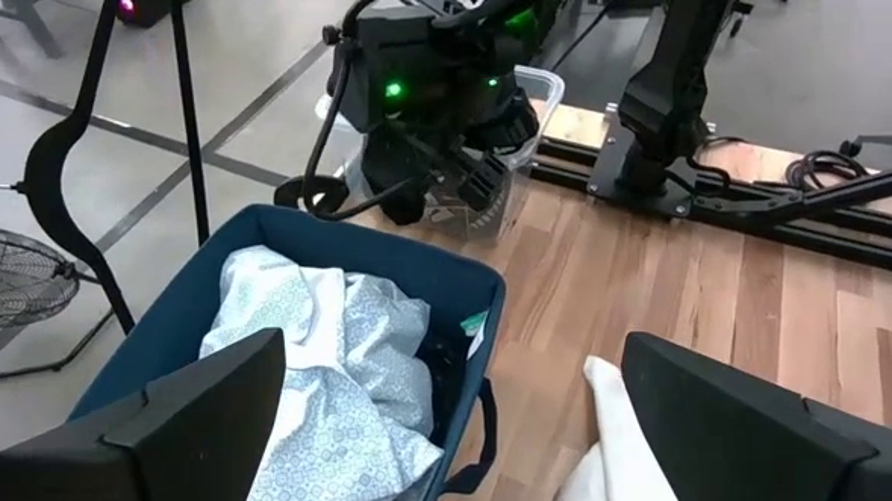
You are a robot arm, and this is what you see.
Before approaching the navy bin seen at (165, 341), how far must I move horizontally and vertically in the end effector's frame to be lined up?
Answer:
23.3 cm left and 15.1 cm down
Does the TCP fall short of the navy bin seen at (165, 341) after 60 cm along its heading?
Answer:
No
